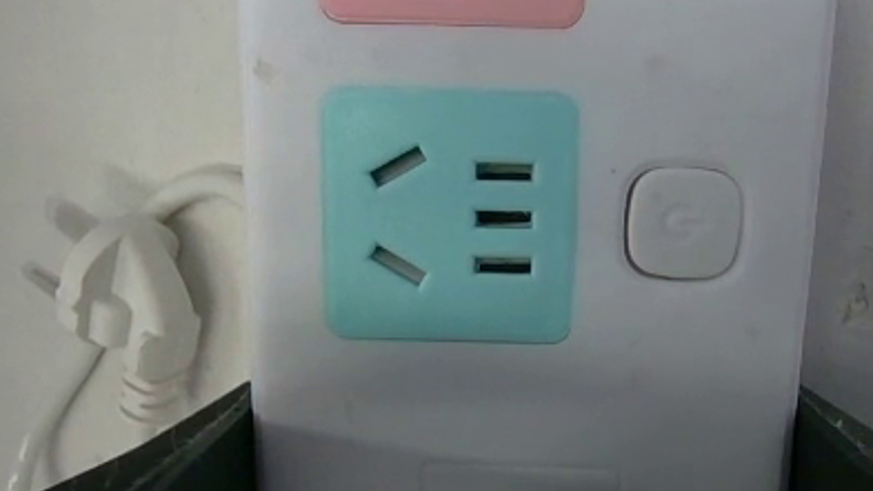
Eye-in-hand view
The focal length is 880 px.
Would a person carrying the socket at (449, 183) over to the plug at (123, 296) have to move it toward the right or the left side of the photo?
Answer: left
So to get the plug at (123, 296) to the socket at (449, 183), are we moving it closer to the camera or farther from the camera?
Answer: closer
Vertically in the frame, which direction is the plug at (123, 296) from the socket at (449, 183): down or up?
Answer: down
